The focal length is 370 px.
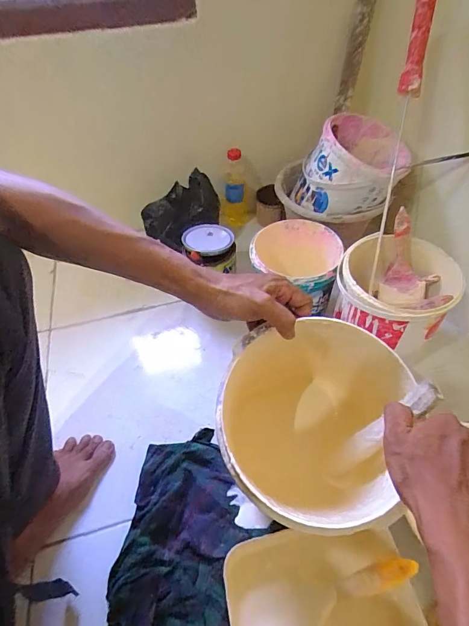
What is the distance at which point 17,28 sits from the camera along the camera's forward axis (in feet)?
2.10

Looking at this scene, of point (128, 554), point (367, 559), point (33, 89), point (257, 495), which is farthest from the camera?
point (33, 89)

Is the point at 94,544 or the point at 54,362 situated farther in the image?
the point at 54,362

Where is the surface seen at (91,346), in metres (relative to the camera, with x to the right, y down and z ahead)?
(-0.287, 0.067, 0.751)

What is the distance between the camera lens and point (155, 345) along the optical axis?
2.481ft

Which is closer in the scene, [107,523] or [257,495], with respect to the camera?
[257,495]

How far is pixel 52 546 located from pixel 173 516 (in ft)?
0.58

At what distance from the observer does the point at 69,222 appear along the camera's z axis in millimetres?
383

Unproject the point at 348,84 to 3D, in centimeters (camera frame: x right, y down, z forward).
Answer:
(23.3, -46.6, 76.5)

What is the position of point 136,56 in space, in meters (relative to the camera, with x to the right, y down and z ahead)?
(-0.154, -0.404, 0.591)

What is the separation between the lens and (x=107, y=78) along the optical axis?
612mm

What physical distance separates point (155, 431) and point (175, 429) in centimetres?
3.4

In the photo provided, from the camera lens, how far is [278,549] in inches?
18.40

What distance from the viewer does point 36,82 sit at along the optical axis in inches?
25.07

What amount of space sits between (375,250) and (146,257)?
430mm

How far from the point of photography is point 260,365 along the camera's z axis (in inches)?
23.29

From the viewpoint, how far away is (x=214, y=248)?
72.1 cm

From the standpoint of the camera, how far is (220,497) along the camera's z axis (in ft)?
1.78

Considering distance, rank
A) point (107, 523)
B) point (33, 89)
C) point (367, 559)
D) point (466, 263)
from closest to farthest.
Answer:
point (367, 559) → point (107, 523) → point (33, 89) → point (466, 263)

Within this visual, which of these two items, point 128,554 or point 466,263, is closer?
point 128,554

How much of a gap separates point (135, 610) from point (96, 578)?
77mm

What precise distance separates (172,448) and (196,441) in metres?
0.04

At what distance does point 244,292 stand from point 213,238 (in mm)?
378
